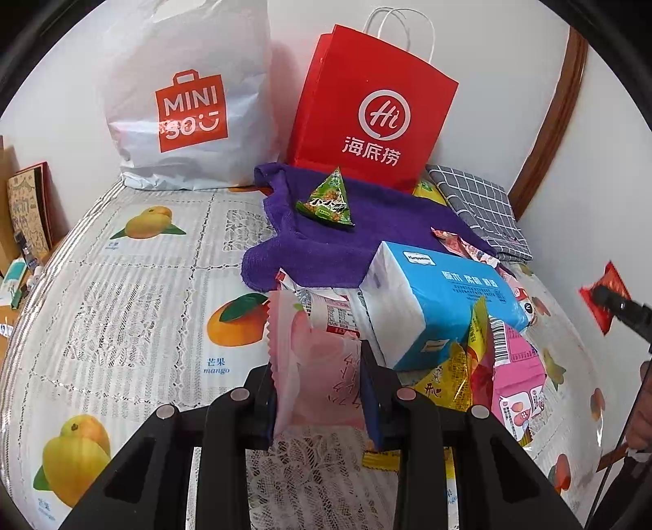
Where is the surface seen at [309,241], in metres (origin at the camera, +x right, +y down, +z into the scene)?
(-0.010, -0.033, 0.198)

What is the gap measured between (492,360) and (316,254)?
0.493ft

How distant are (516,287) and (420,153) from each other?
267 millimetres

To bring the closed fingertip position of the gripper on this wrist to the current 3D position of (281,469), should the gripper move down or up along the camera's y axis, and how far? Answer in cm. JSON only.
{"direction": "down", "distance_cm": 6.5}

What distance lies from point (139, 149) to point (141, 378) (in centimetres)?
28.1

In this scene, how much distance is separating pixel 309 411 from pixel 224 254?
6.54 inches

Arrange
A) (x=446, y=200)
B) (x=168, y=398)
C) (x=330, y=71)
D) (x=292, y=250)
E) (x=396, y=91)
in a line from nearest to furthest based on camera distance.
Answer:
(x=168, y=398) → (x=292, y=250) → (x=330, y=71) → (x=396, y=91) → (x=446, y=200)

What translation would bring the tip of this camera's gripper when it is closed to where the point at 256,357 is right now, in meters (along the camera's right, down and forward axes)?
(-0.042, 0.013, 0.022)

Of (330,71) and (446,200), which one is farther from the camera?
(446,200)

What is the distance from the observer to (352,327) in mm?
164

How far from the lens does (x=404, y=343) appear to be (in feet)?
0.53

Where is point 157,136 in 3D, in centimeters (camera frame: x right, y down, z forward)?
(-20.3, -18.1, 22.0)

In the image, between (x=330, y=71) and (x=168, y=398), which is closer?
(x=168, y=398)

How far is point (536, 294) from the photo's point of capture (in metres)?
0.38

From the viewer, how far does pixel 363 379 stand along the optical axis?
9.3 cm

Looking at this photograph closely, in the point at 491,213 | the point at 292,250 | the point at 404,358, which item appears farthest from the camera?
the point at 491,213

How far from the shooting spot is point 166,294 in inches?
6.53

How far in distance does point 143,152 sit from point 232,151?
124 millimetres

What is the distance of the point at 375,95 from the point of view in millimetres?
279

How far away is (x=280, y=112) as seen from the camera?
1.173ft

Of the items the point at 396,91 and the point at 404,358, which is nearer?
the point at 404,358

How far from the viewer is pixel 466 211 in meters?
0.41

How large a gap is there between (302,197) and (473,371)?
1.002 feet

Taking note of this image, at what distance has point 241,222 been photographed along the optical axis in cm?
25.8

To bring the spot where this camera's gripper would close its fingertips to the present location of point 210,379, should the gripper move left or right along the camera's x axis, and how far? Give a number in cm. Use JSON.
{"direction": "left", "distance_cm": 6.7}

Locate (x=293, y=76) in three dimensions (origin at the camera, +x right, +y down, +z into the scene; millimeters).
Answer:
(-47, -347, 313)

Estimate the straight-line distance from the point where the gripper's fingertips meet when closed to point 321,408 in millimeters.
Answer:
38
